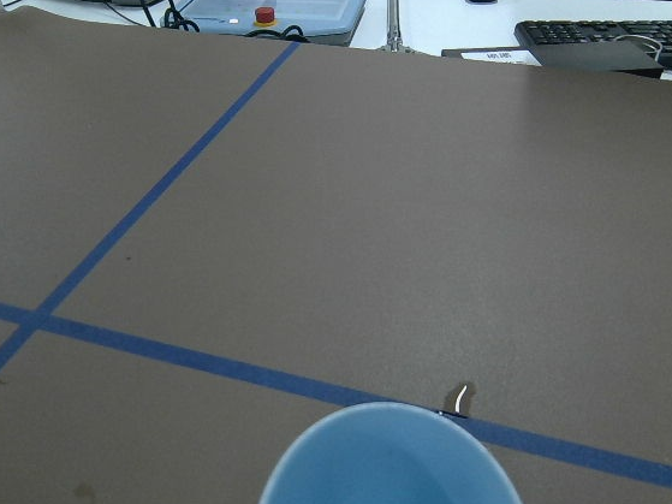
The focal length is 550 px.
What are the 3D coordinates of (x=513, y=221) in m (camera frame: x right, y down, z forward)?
(0.111, -0.019, 0.347)

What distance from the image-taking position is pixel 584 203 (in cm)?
36.0

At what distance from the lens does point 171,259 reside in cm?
32.6

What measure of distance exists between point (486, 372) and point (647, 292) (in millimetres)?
109

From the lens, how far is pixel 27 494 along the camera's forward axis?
0.221 metres

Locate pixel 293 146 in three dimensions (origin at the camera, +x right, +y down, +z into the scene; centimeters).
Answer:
(-3.2, -8.0, 42.0)

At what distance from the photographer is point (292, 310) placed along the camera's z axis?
11.55 inches

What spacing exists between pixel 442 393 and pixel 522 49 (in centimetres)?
51.5

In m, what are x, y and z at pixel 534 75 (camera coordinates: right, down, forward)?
(0.180, -0.160, 0.504)

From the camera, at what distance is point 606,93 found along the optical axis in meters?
0.475

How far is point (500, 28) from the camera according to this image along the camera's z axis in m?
0.853

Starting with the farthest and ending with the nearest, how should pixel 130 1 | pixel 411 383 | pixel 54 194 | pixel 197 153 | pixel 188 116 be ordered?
pixel 130 1 > pixel 188 116 > pixel 197 153 > pixel 54 194 > pixel 411 383

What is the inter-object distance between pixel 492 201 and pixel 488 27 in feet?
1.971

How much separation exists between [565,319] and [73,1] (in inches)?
41.12

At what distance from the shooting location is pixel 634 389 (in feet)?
0.834

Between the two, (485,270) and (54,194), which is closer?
(485,270)

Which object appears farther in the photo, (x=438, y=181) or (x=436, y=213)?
(x=438, y=181)

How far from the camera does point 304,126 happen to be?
44.1 centimetres

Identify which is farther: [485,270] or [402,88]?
[402,88]

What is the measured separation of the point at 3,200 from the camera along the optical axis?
1.228ft

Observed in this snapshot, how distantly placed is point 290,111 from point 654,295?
300mm

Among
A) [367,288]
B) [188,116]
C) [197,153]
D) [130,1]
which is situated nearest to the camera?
[367,288]

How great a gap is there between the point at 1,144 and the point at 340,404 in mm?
352
